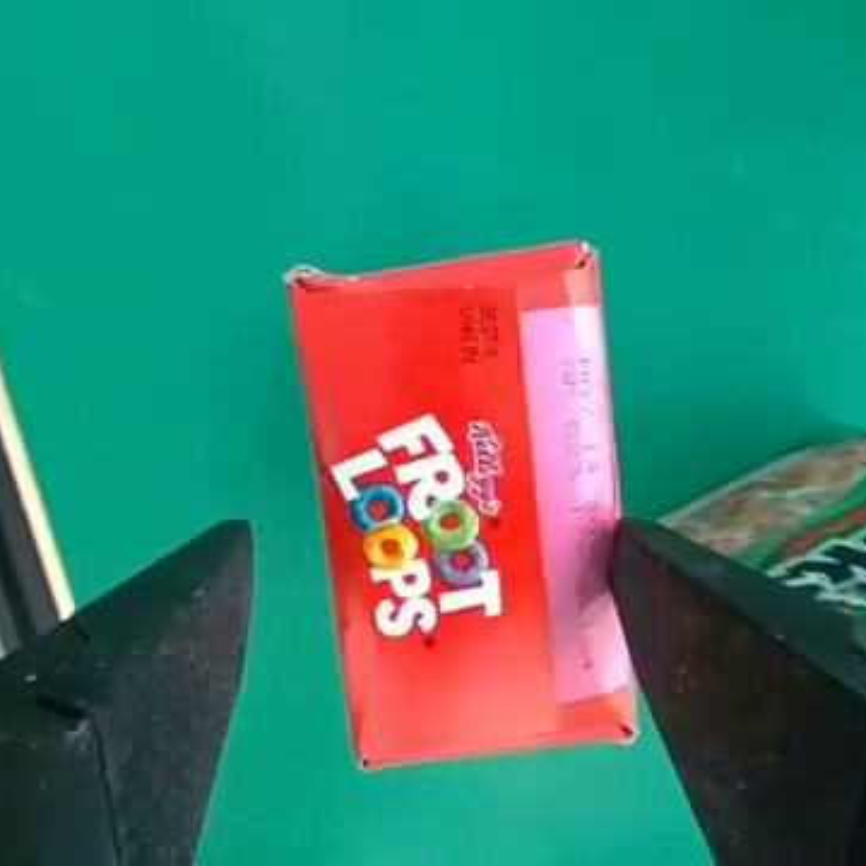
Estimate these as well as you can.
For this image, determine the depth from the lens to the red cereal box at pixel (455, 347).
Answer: Maybe 10.2 centimetres.
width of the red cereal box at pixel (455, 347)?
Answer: The red cereal box at pixel (455, 347): about 4.0 centimetres.
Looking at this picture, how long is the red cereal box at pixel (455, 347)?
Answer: Approximately 6.7 centimetres.
